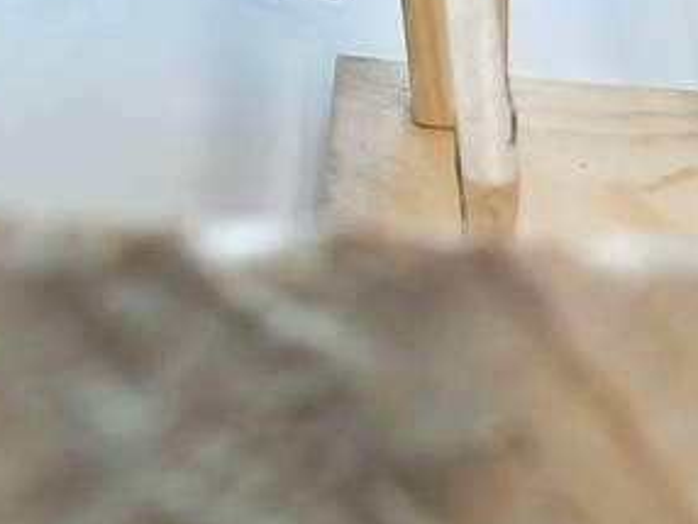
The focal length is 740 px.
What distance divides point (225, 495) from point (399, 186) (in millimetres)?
184

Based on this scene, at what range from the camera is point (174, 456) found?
0.097 metres

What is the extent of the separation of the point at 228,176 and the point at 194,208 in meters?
0.019

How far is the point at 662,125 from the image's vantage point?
281mm

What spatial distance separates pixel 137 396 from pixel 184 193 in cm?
19.6

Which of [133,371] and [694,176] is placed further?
[694,176]

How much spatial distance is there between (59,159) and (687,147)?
9.49 inches

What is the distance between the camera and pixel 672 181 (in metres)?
0.268

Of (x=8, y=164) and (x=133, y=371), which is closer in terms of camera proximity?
(x=133, y=371)

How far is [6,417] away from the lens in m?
0.110

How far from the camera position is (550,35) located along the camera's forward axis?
0.333m

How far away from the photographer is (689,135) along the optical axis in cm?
28.0

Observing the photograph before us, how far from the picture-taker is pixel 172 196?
29.4 centimetres

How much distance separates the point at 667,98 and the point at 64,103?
240mm

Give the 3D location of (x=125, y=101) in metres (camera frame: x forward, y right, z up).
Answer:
(0.311, -0.088, 0.064)

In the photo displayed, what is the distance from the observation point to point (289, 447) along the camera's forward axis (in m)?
0.097

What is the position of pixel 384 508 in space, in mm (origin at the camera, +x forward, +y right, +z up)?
(93, 5, -31)

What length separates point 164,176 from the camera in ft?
0.975

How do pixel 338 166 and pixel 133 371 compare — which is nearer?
pixel 133 371

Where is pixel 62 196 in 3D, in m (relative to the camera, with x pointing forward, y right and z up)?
(0.291, -0.105, 0.024)

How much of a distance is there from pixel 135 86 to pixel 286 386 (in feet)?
0.788
